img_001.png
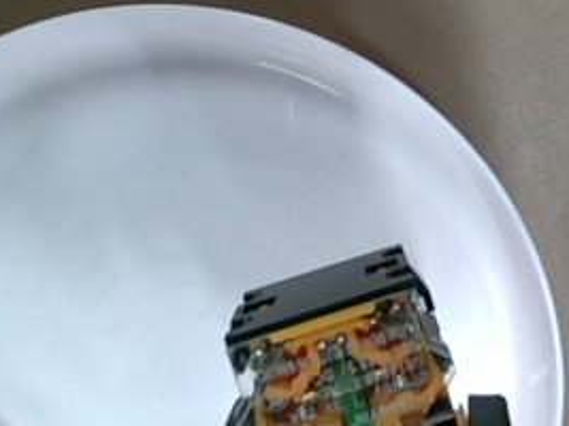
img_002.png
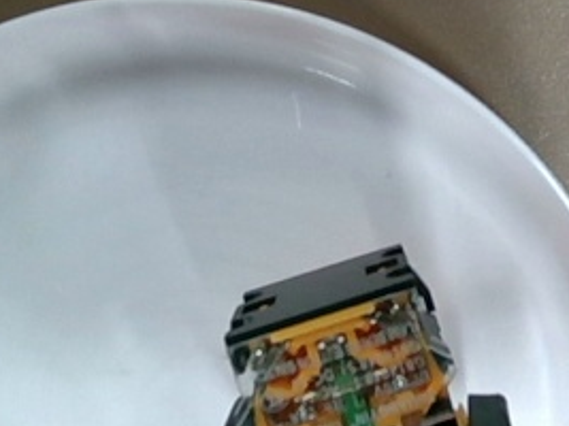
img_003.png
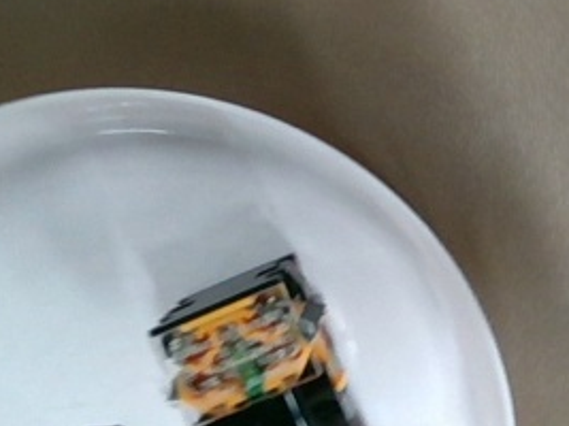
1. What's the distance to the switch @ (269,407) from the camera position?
It's about 194 millimetres away.
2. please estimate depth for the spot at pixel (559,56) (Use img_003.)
About 199 millimetres from the camera.
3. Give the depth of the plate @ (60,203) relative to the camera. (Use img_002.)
Estimated at 185 millimetres.
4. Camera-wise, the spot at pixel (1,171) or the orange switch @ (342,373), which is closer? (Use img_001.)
Looks like the orange switch @ (342,373).
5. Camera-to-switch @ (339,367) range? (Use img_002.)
Roughly 142 millimetres.
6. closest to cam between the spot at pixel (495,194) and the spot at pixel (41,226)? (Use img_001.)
The spot at pixel (495,194) is closest.
